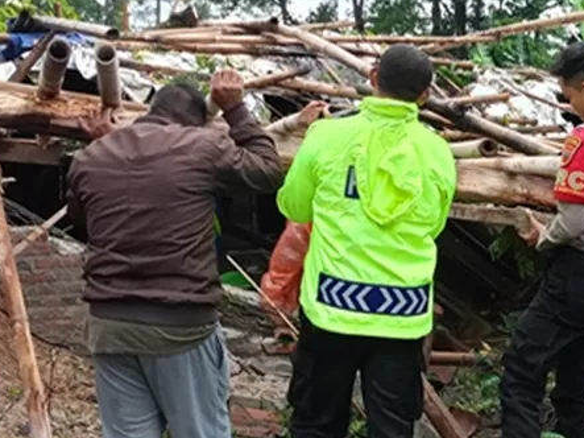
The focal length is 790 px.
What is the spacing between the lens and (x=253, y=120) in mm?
3519

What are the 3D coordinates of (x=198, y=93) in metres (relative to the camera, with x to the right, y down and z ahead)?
(-0.39, -0.53, 3.43)

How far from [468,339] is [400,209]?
343 cm

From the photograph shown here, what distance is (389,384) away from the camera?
316 cm

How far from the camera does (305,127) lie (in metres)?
4.92

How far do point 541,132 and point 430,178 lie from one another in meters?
3.61

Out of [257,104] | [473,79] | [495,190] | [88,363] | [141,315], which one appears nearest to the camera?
[141,315]

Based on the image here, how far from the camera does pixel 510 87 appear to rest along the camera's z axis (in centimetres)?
826

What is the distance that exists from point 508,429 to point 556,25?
488 cm

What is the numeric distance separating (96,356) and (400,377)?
1.21 m

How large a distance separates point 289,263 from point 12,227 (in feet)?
9.17

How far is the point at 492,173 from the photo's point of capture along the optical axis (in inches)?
188

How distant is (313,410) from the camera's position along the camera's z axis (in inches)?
131

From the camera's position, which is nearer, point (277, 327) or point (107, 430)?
point (107, 430)

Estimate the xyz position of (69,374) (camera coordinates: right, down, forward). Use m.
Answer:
(-1.50, 1.05, 5.48)

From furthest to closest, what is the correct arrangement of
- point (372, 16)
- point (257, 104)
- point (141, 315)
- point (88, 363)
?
point (372, 16), point (257, 104), point (88, 363), point (141, 315)

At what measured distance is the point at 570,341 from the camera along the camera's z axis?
11.0ft

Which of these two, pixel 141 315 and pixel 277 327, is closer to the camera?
pixel 141 315

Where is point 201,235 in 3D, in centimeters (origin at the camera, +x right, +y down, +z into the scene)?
(-36, 7, 321)

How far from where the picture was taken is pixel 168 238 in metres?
3.12

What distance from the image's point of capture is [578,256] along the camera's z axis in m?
3.31

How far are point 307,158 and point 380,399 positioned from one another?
1.02 metres

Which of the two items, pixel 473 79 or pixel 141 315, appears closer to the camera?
pixel 141 315
